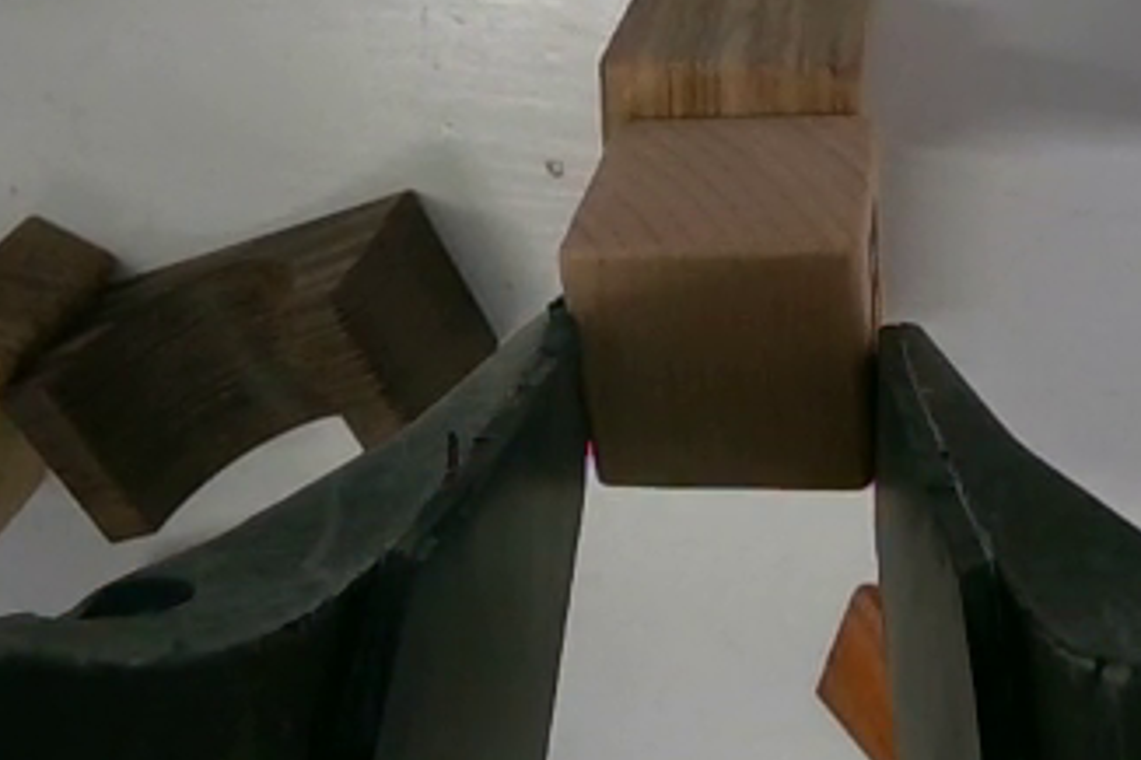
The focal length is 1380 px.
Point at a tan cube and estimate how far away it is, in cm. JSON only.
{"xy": [726, 295], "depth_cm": 13.3}
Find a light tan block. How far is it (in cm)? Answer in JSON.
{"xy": [736, 43], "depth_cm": 16.1}
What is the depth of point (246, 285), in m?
0.202
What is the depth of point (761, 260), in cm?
13.1
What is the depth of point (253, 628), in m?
0.068
